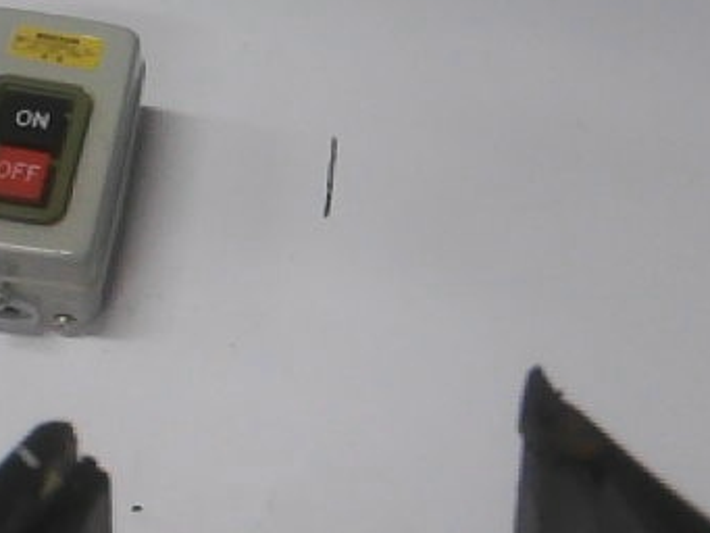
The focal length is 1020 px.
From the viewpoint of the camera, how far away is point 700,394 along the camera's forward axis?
375 mm

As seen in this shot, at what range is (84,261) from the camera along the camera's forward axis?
0.303 m

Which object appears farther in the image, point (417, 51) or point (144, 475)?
point (417, 51)

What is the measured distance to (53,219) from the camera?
301 millimetres

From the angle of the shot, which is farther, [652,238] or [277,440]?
[652,238]

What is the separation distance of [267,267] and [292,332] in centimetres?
2.6

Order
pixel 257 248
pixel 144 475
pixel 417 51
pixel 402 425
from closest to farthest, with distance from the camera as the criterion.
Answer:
pixel 144 475 < pixel 402 425 < pixel 257 248 < pixel 417 51

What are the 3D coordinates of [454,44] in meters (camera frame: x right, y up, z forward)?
(0.043, 0.095, 0.437)

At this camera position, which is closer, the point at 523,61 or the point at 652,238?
the point at 652,238

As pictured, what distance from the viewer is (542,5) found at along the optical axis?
1.503 ft

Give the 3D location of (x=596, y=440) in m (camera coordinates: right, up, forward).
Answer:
(0.024, -0.017, 0.104)

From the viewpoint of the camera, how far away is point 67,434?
108mm

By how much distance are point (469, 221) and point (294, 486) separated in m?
0.124

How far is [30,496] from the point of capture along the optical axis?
9.2 centimetres

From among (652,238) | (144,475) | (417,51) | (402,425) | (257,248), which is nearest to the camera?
(144,475)

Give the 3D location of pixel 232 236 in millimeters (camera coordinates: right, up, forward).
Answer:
(-45, 11, 371)

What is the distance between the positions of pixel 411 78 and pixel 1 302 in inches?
7.63

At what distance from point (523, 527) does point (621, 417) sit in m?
0.262

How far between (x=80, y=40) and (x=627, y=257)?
218 mm

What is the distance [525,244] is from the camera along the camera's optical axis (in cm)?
39.3

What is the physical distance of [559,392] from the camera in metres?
0.366

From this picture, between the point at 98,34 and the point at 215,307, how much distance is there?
10.2 centimetres

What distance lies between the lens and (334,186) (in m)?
0.390
